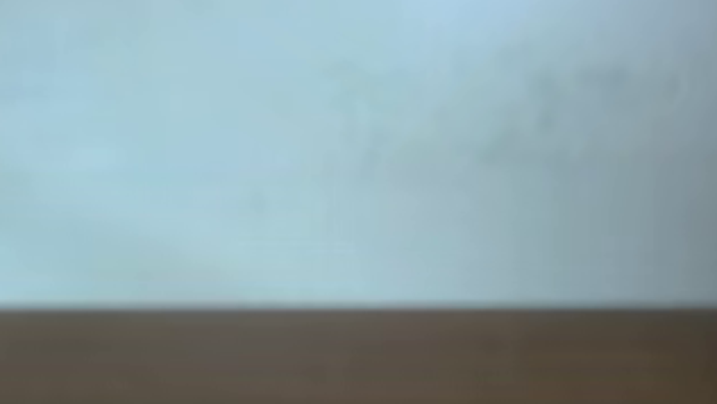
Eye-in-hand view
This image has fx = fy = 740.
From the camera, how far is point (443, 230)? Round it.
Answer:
I'd say 63cm.
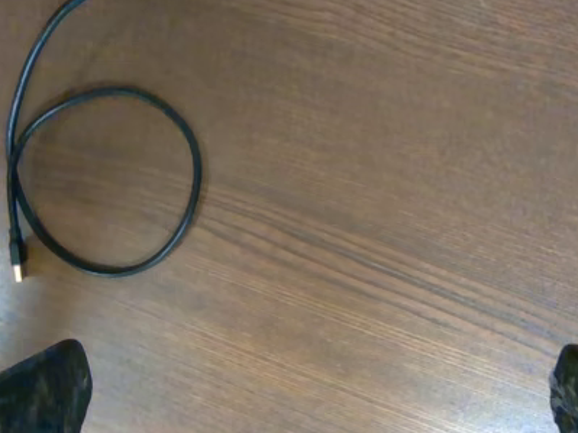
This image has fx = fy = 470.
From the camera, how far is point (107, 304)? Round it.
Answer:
I'd say 36cm.
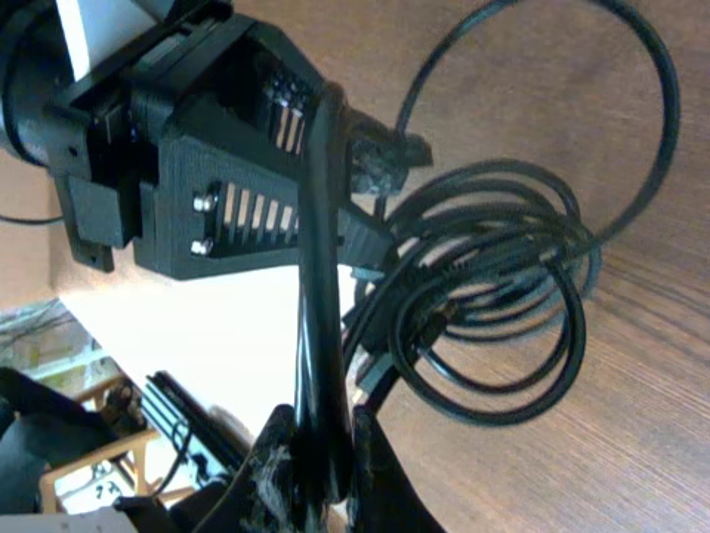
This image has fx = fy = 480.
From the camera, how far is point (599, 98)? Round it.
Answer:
I'd say 26cm.
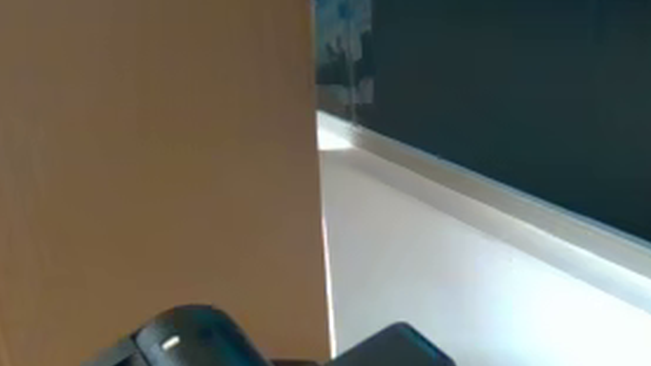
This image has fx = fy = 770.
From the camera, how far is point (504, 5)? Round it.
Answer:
I'd say 110cm.
